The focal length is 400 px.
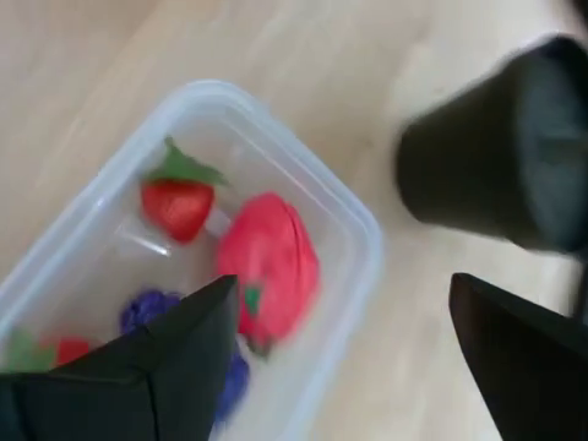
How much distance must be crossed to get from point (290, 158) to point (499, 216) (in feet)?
0.39

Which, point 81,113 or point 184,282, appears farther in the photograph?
point 184,282

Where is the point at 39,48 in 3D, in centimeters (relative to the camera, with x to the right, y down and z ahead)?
(-10.6, -7.2, 16.6)

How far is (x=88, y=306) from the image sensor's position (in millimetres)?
173

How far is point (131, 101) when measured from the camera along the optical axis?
18.4 centimetres

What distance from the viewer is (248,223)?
0.17 metres

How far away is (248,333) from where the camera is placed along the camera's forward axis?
16.8 centimetres

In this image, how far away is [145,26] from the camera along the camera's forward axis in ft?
0.62

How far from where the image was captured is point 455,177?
0.734 feet

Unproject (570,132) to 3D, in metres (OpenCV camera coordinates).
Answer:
(0.173, -0.055, 0.241)

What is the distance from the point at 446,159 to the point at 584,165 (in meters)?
0.10

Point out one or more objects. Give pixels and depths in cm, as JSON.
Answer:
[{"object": "tupperware", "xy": [335, 239], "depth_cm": 24.4}, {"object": "strawberry", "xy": [177, 205], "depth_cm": 16.8}]

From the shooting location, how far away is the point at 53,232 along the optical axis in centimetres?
16.5

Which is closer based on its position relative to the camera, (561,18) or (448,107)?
(448,107)

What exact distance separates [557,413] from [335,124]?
204 millimetres

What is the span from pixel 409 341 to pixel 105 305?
0.20m

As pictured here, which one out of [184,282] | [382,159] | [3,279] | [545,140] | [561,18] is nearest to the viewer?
[3,279]

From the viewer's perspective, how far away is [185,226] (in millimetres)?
173
